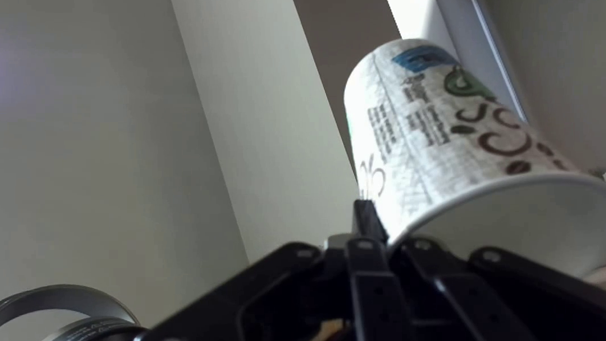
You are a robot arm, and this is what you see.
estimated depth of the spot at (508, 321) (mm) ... 87
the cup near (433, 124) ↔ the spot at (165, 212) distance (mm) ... 982
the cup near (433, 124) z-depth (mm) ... 151
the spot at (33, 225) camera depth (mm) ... 831
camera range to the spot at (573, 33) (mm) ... 2383
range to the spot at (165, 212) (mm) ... 1042
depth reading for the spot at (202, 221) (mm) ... 1107
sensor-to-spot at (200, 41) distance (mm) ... 1228
